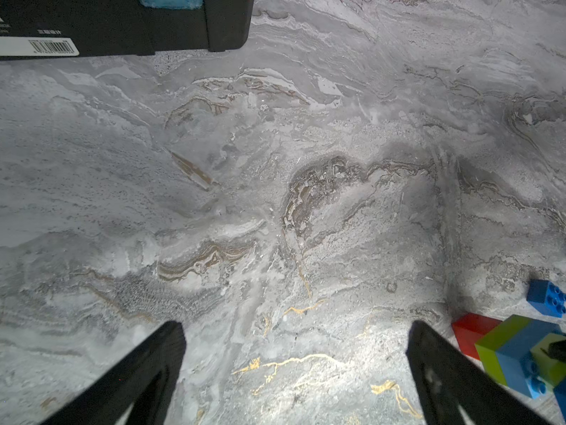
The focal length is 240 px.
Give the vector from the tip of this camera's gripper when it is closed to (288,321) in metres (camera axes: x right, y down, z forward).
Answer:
(0.000, 0.052, 0.137)

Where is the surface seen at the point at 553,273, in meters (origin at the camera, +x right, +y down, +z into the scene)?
(0.389, 0.082, 0.323)

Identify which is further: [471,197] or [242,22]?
[471,197]

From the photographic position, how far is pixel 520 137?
354 millimetres

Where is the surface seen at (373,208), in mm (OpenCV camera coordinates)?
(107, -6, 274)

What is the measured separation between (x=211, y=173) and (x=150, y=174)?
53mm

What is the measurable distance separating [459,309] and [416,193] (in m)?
0.140

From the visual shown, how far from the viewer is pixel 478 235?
0.993 ft

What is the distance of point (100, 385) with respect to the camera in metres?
0.068

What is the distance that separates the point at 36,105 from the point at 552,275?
634mm

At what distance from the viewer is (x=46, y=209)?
0.681 feet

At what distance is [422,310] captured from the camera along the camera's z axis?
0.879 ft

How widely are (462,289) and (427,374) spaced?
265mm

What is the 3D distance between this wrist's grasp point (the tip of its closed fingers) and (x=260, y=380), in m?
0.159

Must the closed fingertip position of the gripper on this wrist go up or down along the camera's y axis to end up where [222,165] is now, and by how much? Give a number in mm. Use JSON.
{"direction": "up", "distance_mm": 91}

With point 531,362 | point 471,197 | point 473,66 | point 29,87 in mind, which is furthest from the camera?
point 473,66

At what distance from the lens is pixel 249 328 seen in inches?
8.91

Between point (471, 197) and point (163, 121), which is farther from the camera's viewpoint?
point (471, 197)

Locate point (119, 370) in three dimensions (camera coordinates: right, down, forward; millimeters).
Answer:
(-46, 42, 73)

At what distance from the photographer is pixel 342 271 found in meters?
0.254

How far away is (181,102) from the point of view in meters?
0.244

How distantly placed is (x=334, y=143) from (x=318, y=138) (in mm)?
21

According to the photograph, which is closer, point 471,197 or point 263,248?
point 263,248

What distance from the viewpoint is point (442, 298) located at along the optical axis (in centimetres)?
27.6

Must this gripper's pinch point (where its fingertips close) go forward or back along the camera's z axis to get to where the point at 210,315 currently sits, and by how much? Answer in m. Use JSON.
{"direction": "forward", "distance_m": 0.124}

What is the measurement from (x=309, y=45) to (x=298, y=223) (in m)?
0.211

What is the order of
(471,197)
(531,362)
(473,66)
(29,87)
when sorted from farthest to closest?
(473,66)
(471,197)
(29,87)
(531,362)
